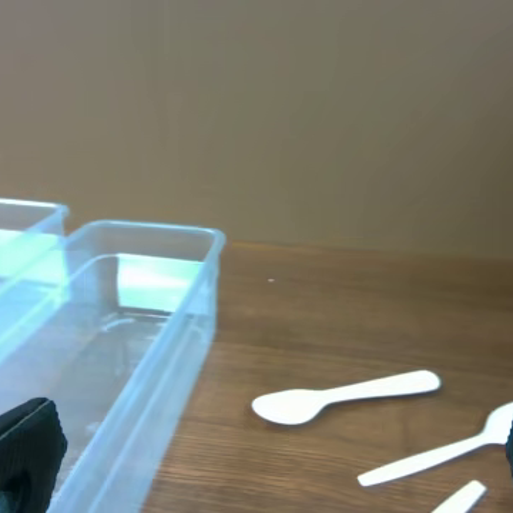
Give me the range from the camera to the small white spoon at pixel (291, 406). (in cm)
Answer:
35.4
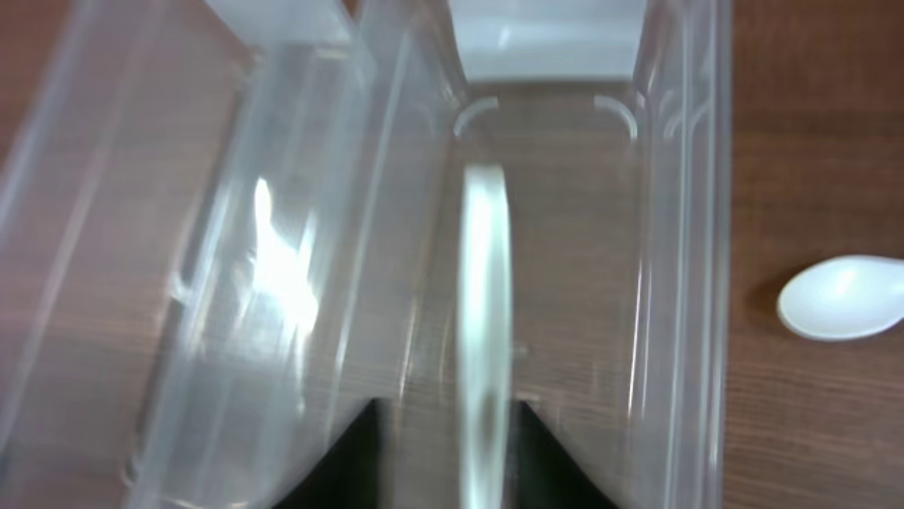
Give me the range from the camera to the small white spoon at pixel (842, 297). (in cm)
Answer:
19.9
